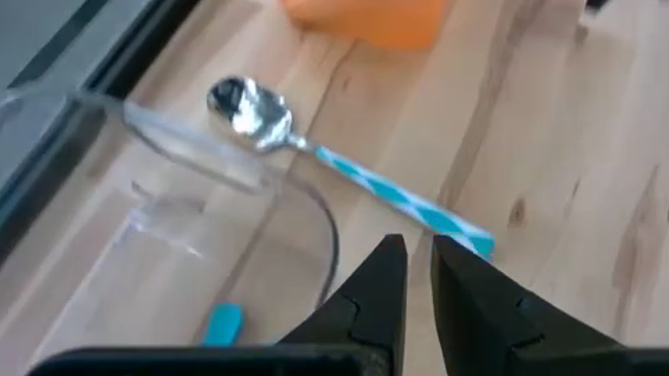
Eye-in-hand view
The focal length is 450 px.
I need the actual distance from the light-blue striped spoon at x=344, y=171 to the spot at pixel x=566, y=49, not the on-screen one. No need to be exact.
Approximately 18 centimeters.
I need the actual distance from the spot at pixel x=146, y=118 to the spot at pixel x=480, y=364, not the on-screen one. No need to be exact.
Approximately 30 centimeters.
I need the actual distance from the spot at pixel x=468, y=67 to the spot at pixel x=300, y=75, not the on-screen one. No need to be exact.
Approximately 12 centimeters.
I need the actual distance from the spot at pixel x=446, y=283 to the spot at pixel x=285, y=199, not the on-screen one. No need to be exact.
Approximately 21 centimeters.
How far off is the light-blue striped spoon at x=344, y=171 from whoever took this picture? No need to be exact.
Looks like 27 centimeters.
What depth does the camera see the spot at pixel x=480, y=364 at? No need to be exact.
About 7 centimeters.
